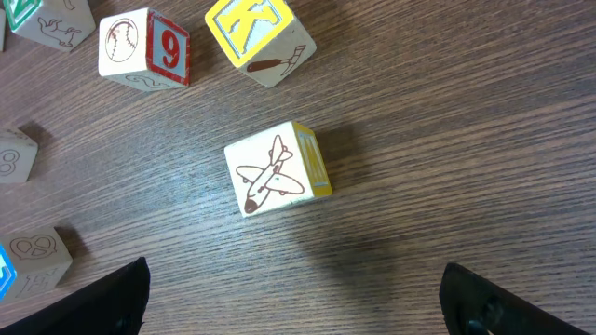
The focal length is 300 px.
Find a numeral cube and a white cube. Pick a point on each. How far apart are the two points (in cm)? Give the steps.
Numeral cube: pixel (143, 41), depth ≈ 13.8 cm
White cube: pixel (17, 145), depth ≈ 19.7 cm
Difference in the image plane ≈ 12.1 cm
Depth difference = 19.7 − 13.8 = 5.9 cm
Straight-line distance = √(difference in the image plane² + depth difference²) = √(12.1² + 5.9²) = 13.5 cm
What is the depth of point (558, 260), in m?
0.107
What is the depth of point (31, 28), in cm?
17.4
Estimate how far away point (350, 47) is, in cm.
13.5
